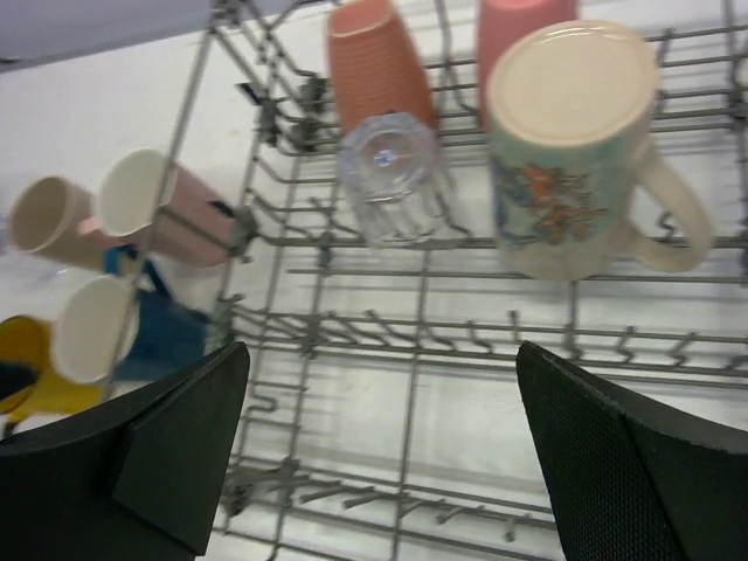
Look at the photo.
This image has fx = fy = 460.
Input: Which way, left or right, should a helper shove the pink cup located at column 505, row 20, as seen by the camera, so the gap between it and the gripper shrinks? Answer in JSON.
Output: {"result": "left"}
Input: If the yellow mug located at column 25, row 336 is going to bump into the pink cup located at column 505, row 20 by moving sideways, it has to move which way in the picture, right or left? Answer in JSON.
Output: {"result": "right"}
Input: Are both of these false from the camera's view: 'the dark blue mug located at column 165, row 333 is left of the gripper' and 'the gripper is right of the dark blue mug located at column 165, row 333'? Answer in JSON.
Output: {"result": "no"}
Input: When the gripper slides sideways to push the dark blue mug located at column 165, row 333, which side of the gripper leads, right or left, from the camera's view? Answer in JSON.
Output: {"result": "left"}
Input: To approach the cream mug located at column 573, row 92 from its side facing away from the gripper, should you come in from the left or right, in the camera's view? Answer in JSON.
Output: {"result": "right"}
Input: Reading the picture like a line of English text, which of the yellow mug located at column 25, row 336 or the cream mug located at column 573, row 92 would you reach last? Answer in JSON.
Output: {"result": "the cream mug"}
